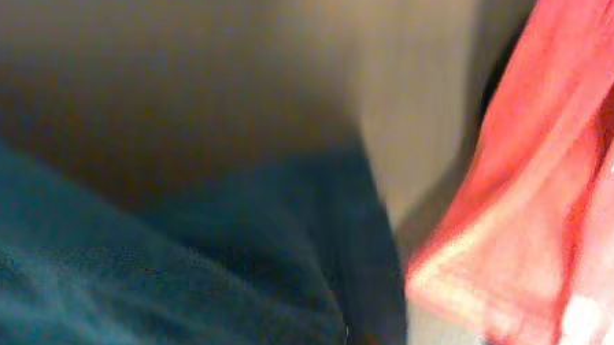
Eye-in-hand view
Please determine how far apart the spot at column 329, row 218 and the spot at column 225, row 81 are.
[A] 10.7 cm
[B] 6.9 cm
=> A
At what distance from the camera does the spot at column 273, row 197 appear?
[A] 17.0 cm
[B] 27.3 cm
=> B
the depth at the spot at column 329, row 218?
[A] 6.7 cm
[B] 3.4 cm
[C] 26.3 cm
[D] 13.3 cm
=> C
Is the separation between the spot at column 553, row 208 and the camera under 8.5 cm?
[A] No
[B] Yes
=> A
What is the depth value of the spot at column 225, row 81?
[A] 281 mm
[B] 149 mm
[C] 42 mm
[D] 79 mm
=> A
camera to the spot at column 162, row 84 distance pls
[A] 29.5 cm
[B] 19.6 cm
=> A
